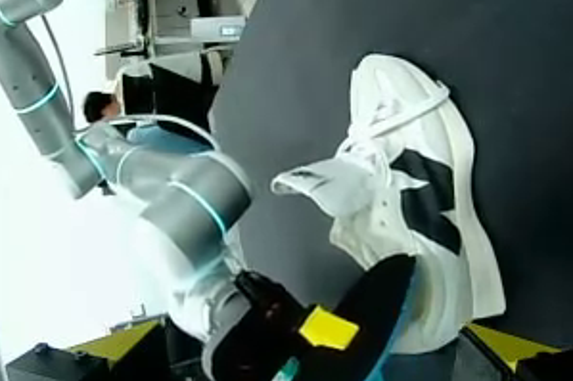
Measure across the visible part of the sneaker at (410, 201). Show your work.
True span: about 14.3 cm
Endpoints: (346, 251), (472, 155)
Span in the image = sqrt((472 - 346)^2 + (251 - 155)^2) = 158 px
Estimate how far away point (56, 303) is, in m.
2.648
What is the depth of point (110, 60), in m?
3.260
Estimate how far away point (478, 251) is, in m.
0.330
